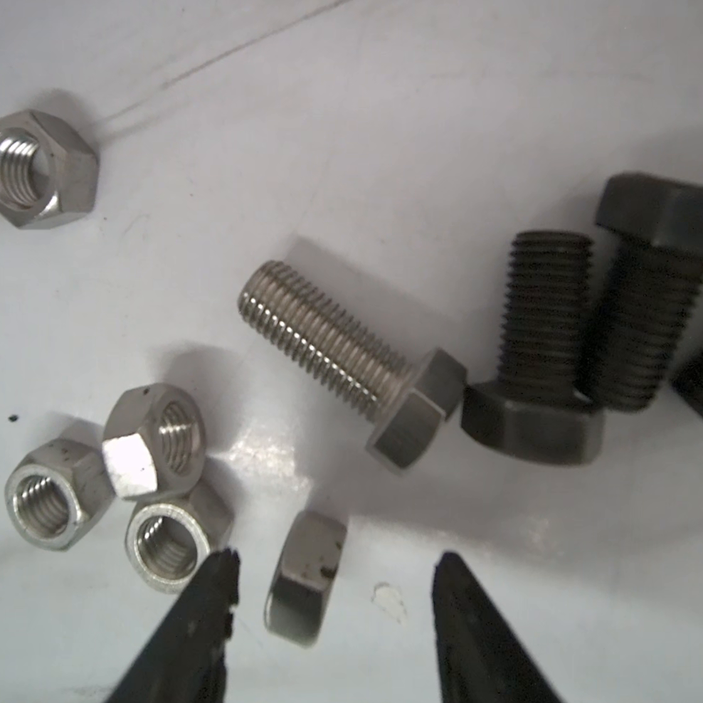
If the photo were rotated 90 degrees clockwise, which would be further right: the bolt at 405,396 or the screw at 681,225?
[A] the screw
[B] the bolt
A
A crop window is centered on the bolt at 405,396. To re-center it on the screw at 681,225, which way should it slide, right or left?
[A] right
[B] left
A
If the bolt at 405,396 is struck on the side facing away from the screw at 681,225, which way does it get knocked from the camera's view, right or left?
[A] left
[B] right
B
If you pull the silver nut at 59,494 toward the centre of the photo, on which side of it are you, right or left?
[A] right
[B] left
A
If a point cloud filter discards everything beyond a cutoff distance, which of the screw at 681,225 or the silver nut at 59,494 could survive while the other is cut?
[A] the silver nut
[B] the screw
B
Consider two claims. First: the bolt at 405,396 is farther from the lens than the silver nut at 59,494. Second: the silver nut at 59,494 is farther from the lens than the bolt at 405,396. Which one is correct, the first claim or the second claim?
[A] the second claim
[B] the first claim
A
